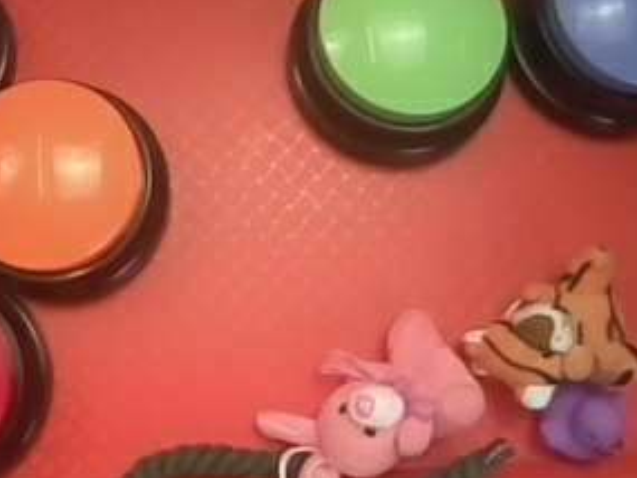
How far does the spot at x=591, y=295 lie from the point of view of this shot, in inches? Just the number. 11.3
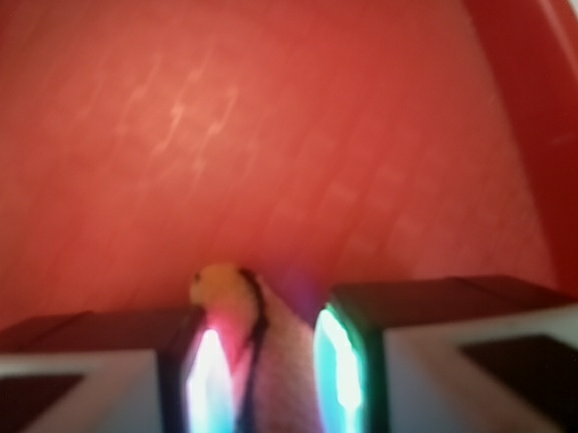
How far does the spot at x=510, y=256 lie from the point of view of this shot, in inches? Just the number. 3.3
